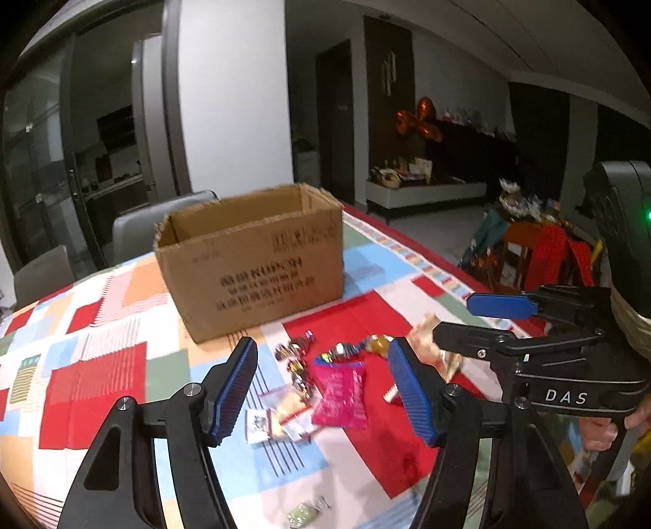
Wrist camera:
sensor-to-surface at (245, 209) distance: 15 inches
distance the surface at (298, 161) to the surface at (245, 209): 128 inches
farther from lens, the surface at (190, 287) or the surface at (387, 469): The surface at (190, 287)
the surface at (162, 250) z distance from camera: 9 inches
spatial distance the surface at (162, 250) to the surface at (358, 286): 12 inches
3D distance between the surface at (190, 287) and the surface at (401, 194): 94 inches
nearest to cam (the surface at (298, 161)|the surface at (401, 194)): The surface at (401, 194)
